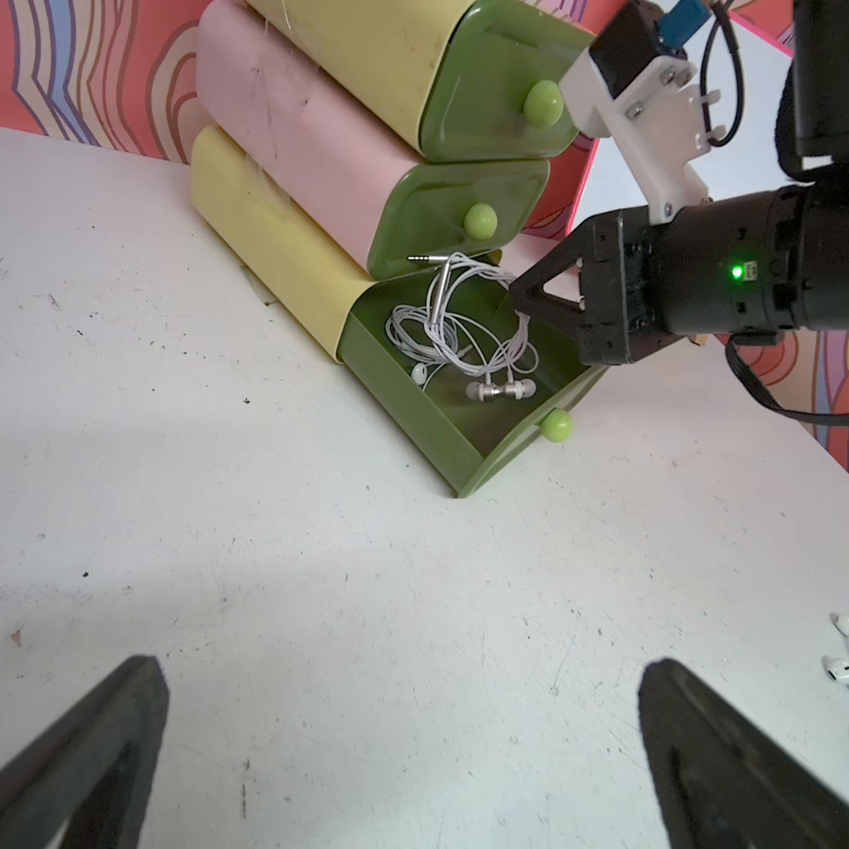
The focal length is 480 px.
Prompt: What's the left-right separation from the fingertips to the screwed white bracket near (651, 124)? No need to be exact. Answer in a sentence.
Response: Relative to the jaws, the side-to-side position of the screwed white bracket near (651, 124) is 0.12 metres to the right.

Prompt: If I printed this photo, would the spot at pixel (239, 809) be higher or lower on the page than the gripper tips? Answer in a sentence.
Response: In the photo, the spot at pixel (239, 809) appears lower than the gripper tips.

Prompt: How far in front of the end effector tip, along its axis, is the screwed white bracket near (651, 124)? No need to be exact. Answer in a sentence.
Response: Ignoring sideways offset, the screwed white bracket near (651, 124) is ahead of the fingertips along the approach axis by 0.20 metres.

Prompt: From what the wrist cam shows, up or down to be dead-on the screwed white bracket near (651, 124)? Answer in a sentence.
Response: To aim directly at the screwed white bracket near (651, 124), the end effector must shift, in its own camera frame, up.

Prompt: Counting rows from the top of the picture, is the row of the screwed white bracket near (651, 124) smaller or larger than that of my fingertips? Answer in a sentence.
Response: The row number is smaller for the screwed white bracket near (651, 124).

